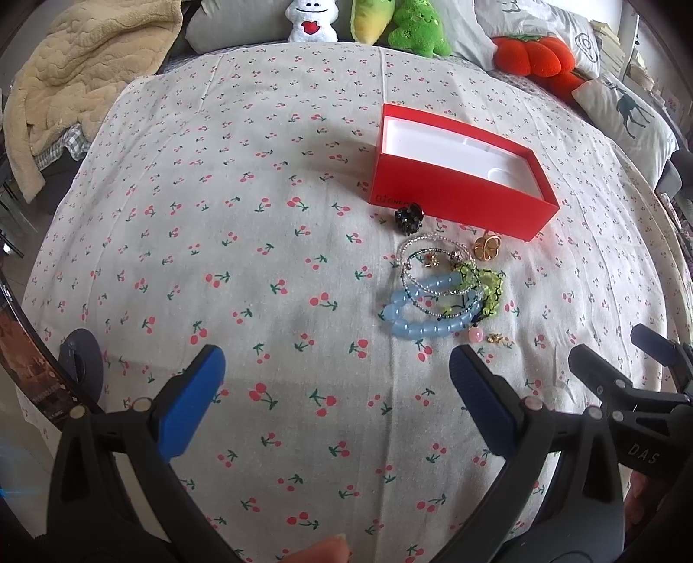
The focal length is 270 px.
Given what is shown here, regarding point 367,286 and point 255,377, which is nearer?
point 255,377

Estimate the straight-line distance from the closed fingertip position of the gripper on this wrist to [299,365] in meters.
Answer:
0.040

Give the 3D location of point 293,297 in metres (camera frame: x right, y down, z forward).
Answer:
(-0.028, 0.017, 0.180)

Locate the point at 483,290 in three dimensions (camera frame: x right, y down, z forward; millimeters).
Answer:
(106, 13, 170)

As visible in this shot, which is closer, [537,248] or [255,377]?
[255,377]

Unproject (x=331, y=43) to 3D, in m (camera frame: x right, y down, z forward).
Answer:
(-0.006, -0.431, 0.365)

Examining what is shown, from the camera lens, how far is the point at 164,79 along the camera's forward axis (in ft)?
1.157

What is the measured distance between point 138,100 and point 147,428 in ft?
2.041

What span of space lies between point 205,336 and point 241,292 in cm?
4.0

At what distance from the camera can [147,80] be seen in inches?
14.65

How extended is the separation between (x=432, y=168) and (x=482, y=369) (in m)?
0.151

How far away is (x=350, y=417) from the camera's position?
0.137 metres

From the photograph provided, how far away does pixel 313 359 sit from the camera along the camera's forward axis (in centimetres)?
15.8

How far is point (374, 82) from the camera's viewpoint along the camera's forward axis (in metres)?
0.333

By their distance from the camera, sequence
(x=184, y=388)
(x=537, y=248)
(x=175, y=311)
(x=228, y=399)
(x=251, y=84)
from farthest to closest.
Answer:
(x=251, y=84), (x=537, y=248), (x=175, y=311), (x=228, y=399), (x=184, y=388)

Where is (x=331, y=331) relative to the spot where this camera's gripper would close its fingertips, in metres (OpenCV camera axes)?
(-0.002, 0.003, 0.038)

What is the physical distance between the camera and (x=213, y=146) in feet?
0.866

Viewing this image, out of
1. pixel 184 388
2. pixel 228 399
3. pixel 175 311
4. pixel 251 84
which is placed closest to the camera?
pixel 184 388

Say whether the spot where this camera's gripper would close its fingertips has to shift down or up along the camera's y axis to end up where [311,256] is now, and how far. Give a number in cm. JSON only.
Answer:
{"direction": "up", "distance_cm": 4.7}

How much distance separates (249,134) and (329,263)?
0.647 feet

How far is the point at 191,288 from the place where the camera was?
17.7 centimetres

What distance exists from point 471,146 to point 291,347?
0.251 meters

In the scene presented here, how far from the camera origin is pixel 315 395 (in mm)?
144

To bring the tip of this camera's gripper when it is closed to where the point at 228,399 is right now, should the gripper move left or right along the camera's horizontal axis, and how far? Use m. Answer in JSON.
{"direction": "left", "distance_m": 0.064}

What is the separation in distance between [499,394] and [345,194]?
0.196 m

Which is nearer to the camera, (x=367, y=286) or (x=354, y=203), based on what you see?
(x=367, y=286)

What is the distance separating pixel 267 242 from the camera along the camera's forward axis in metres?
0.198
